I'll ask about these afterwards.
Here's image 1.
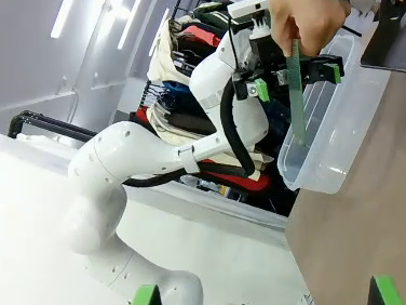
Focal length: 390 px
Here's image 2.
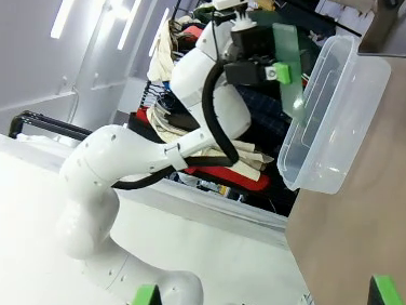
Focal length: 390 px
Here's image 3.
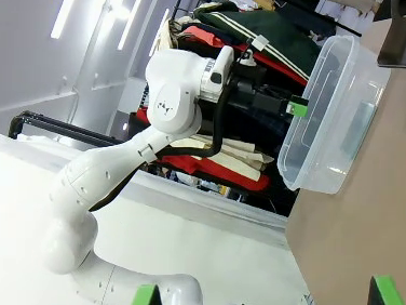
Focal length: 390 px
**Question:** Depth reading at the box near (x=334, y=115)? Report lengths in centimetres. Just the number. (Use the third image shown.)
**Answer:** 68.4

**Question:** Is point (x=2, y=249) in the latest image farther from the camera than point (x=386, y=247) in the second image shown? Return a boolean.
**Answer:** True

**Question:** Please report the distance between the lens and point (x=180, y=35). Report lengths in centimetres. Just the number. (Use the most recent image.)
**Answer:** 194.3

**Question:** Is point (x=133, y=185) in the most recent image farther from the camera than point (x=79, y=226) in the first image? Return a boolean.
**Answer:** True

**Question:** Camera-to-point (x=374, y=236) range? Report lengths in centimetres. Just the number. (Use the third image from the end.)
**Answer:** 57.3

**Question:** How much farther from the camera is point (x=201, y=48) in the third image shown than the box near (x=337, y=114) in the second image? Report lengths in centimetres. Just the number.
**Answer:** 122.5

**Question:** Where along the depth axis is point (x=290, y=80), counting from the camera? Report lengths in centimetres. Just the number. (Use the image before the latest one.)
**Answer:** 46.6

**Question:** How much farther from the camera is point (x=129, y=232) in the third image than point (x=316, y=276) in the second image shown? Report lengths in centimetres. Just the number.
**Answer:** 130.0

